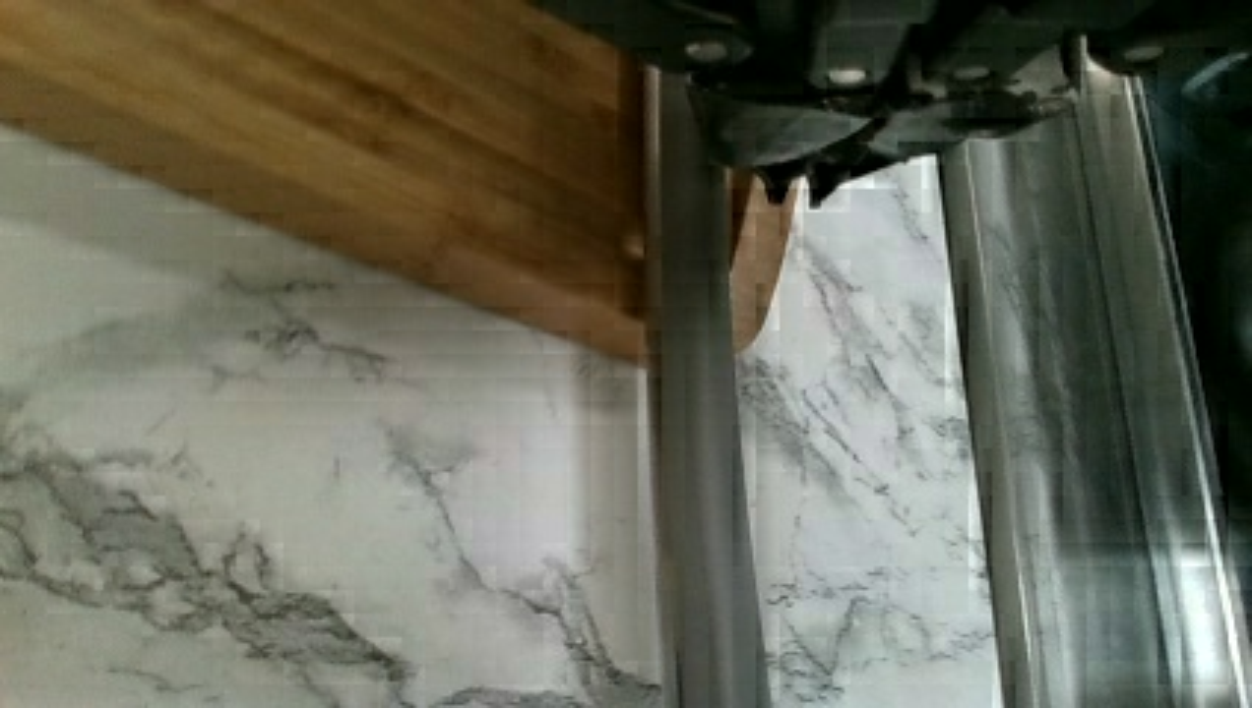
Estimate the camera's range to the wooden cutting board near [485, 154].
176 mm
